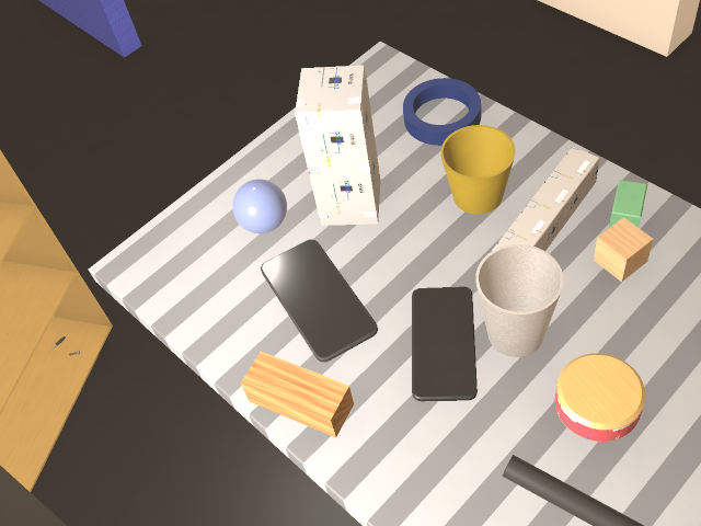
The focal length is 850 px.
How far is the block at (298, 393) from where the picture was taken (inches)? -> 34.4 inches.
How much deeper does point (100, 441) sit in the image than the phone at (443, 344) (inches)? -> 40.3 inches.
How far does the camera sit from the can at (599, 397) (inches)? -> 33.0 inches.
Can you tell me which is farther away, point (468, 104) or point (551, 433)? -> Point (468, 104).
